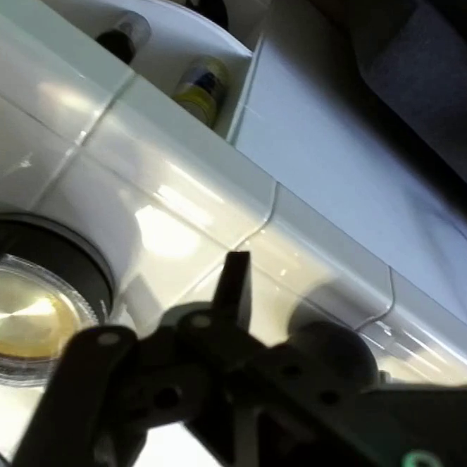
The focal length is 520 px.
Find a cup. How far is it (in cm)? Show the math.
Pixel: (339, 351)
Endpoints: (300, 324), (378, 376)
Apparent size = sqrt((378 - 300)^2 + (376 - 324)^2) = 94 px
Physical size: about 8.8 cm
Distance = focal length * physical size / apparent size = 520 * 8.8 / 94 = 48.7 cm
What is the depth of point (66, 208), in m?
0.440
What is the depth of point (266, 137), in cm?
54.7
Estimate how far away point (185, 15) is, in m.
0.660
